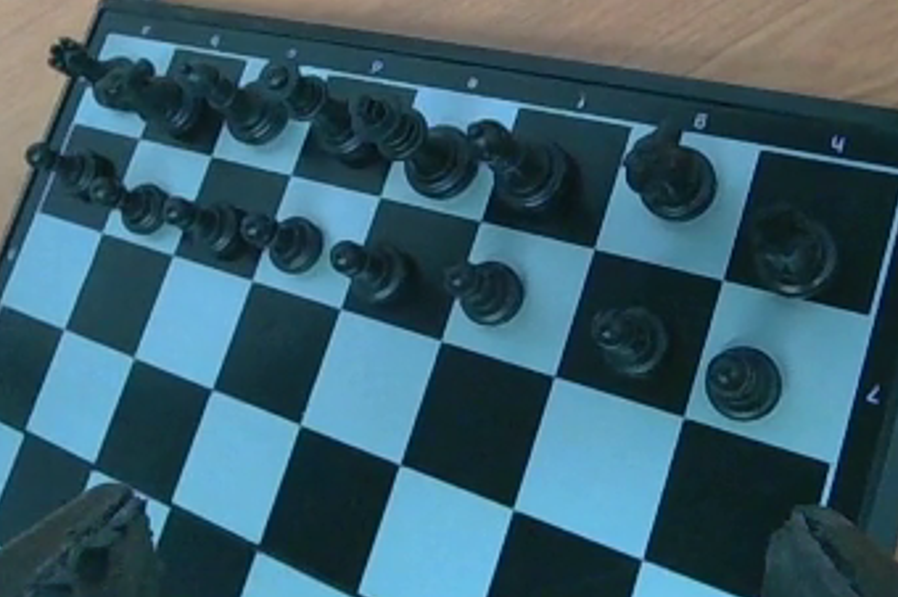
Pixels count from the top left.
Gripper-to-board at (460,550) alignment offset, please. A rough figure will do. Correction is 0 centimetres to the left and 11 centimetres down.
What forward advance puts the fingertips level with the board? A rough figure will do. I'd say 10 centimetres.
